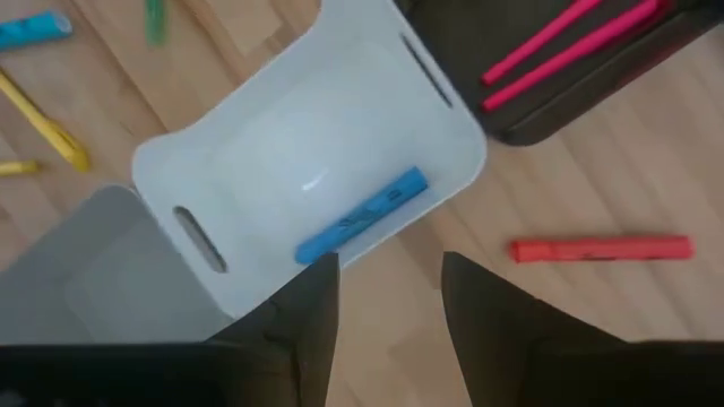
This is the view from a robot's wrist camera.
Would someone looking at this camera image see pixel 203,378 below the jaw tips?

yes

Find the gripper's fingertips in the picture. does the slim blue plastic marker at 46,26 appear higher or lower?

higher

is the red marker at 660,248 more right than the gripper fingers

yes

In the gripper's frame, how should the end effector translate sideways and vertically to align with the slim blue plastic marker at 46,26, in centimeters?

left by 28 / up by 9

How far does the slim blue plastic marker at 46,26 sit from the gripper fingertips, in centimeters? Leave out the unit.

38

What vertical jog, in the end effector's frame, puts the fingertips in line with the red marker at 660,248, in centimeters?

down by 6

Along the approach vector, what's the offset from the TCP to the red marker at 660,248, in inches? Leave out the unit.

5

